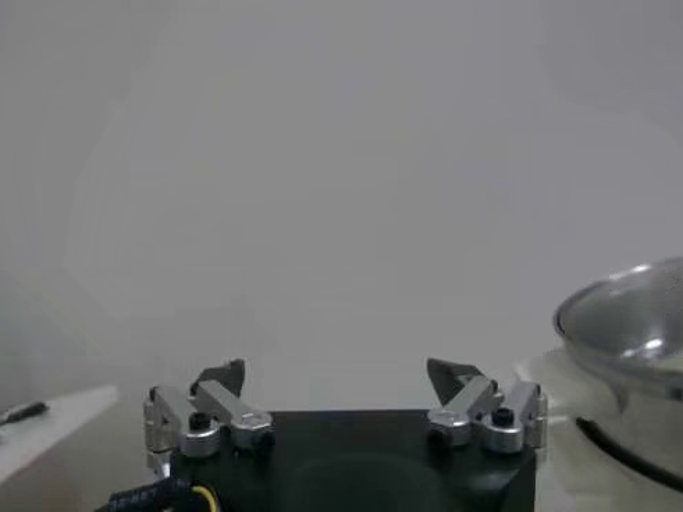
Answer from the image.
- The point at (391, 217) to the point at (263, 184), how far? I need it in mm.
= 196
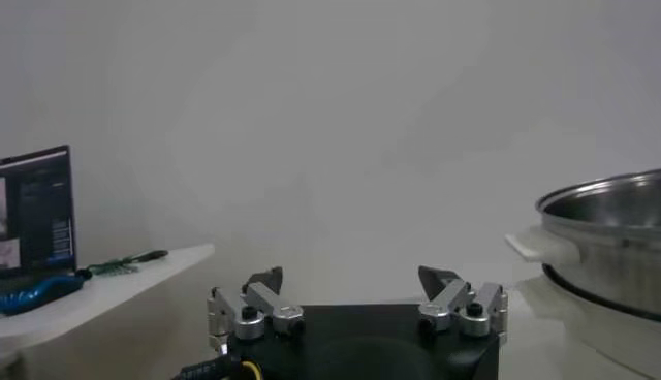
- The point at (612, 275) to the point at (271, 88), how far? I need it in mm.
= 654
